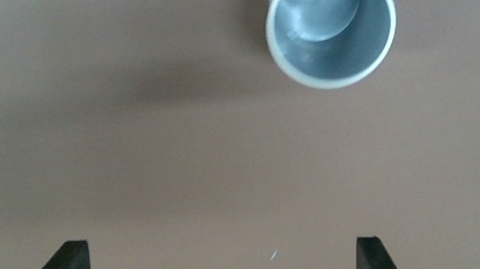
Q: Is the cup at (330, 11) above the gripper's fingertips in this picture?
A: Yes.
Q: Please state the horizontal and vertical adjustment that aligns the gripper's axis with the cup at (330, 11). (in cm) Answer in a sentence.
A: To line the gripper up with the cup at (330, 11) in its own frame, it should move 8 cm right and 9 cm up.
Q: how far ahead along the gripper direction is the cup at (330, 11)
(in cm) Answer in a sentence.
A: Projected onto the approach axis, the distance from the fingertips to the cup at (330, 11) comes to 23 cm.
